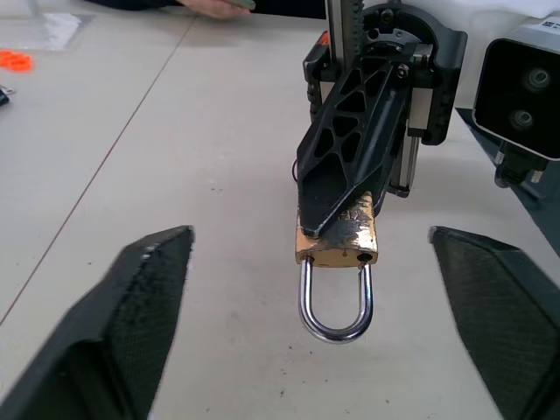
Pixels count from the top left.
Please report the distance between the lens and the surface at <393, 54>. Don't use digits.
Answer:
thirteen centimetres
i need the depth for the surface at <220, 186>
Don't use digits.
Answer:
twenty-nine centimetres
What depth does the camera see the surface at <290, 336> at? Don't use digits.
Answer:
twenty-one centimetres
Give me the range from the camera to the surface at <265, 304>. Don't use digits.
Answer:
twenty-two centimetres
